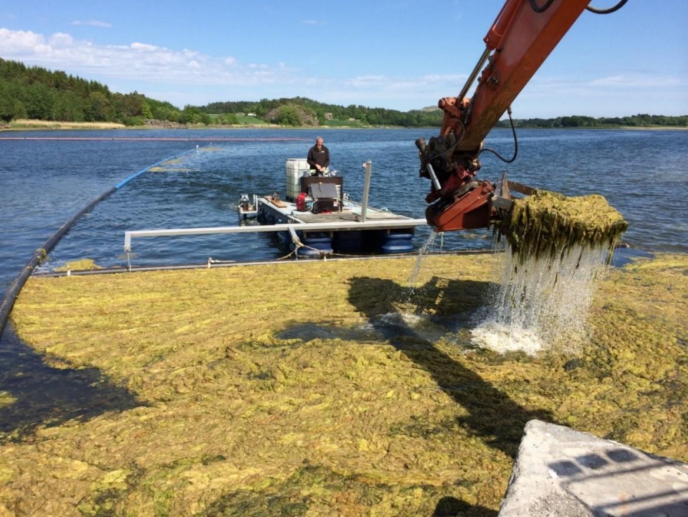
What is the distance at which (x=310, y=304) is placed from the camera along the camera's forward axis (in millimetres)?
8016

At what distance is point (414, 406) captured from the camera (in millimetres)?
5008

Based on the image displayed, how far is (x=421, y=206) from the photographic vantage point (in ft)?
75.2

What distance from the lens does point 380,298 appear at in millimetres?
8398

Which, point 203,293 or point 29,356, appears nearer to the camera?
point 29,356

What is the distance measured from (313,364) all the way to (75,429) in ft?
8.15

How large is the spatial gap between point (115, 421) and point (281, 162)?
132 feet

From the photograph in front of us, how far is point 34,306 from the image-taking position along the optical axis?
7914 mm

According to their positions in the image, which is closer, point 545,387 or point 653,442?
point 653,442

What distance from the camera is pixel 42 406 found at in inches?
201

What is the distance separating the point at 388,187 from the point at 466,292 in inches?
812

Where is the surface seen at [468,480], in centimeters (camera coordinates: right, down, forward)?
(98, 174, 390)

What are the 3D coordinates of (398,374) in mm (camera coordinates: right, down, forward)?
(613, 1319, 5645)

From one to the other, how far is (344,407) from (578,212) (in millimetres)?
3606

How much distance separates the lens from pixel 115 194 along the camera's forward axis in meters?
25.4

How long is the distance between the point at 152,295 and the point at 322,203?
692 cm

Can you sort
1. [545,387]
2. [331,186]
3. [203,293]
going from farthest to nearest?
[331,186]
[203,293]
[545,387]

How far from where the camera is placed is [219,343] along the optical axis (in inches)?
255

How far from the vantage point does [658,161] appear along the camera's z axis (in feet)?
148

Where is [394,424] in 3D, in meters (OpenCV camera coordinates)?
(0.48, 1.57, 4.69)

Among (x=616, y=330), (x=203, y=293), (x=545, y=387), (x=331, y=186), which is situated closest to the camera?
(x=545, y=387)

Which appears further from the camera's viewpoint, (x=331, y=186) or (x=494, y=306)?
(x=331, y=186)

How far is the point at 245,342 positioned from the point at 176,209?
1705 centimetres
